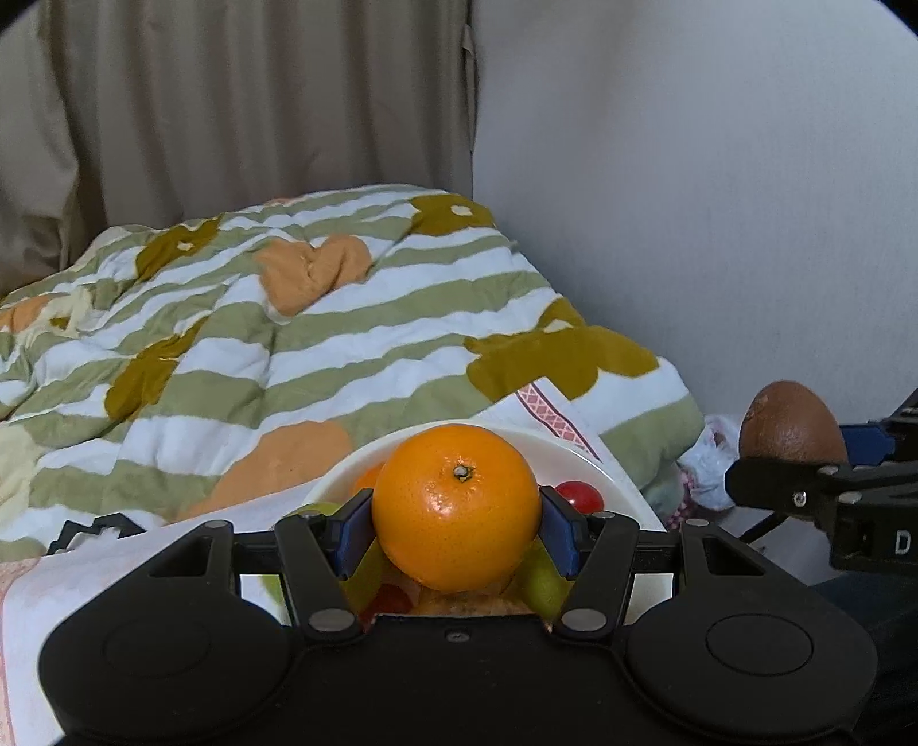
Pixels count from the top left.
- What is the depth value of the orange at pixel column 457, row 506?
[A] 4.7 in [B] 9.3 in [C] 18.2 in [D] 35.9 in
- [A]
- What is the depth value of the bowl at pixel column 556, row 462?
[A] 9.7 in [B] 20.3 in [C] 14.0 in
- [A]
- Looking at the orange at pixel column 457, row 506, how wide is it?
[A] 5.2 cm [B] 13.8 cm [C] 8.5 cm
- [A]
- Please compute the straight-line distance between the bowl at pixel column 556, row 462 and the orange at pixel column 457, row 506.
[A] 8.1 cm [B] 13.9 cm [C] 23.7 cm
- [B]
